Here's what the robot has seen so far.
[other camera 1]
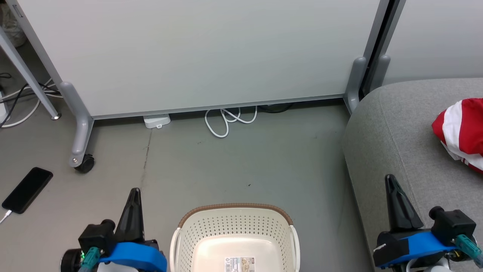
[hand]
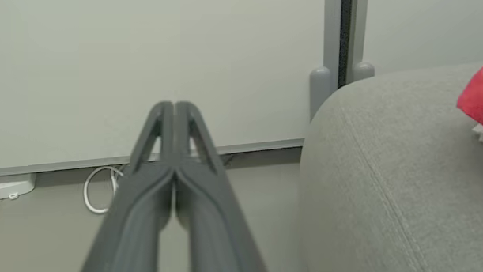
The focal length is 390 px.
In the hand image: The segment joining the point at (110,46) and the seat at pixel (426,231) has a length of 0.598m.
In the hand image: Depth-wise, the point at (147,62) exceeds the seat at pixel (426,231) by 0.423m.
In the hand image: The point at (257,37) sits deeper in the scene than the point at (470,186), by 0.404m.
